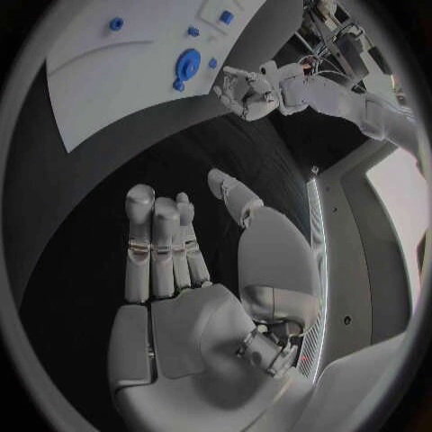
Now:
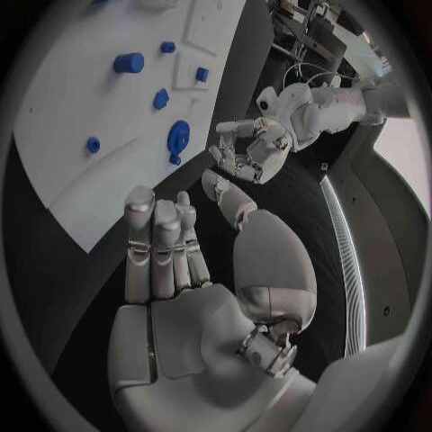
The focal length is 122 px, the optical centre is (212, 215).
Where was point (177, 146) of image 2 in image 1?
[185, 71]
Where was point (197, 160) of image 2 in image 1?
[198, 102]
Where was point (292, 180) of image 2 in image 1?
[282, 169]
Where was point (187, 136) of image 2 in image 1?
[197, 66]
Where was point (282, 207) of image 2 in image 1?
[267, 188]
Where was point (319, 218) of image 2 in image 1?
[299, 213]
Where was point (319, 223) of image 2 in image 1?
[298, 218]
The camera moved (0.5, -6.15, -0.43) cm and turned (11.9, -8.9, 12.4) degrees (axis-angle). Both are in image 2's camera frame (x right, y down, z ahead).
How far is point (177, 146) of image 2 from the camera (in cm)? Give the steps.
In image 1: (185, 71)
Lens distortion: too large to triangulate
Estimated depth ≈ 22.6 cm
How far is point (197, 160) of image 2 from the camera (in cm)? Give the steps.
In image 1: (198, 102)
Lens distortion: too large to triangulate
Estimated depth ≈ 40.9 cm
